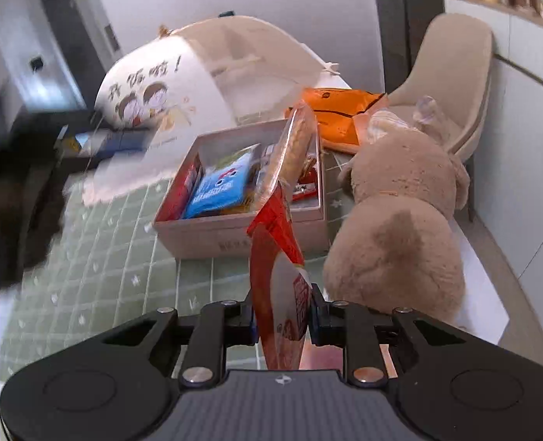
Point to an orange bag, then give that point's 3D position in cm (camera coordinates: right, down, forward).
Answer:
[339, 115], at (9.8, -15.4, 39.7)

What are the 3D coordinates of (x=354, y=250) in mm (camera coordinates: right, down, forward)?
(56, 20, 192)

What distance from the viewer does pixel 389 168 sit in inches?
10.07

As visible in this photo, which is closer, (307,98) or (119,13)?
(307,98)

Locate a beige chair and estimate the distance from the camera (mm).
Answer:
(451,64), 832 mm

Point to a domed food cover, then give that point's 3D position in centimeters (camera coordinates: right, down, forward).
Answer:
(187, 88), at (-15.7, -24.6, 48.4)

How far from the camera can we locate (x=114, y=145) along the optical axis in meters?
0.23

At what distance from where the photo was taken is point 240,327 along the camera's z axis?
0.09 metres

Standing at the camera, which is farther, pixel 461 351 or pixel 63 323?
pixel 63 323

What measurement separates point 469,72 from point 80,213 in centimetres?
126.0

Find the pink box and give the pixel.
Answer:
(242,237)

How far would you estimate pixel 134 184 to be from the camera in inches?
20.96

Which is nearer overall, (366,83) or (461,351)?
(461,351)

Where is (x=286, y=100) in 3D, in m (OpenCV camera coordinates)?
(0.031, -0.265, 0.601)

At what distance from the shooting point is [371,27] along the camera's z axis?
1.64 metres

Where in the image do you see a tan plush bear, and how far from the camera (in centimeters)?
(397,223), 17.9 centimeters

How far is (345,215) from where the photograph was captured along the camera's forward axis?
34.7 centimetres

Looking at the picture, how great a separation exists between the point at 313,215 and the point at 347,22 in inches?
77.92

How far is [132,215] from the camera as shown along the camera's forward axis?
1.533 feet

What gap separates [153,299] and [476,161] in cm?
133.1

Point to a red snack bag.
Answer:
[276, 255]

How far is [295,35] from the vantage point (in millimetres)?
1700

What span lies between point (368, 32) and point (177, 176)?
1.99 meters
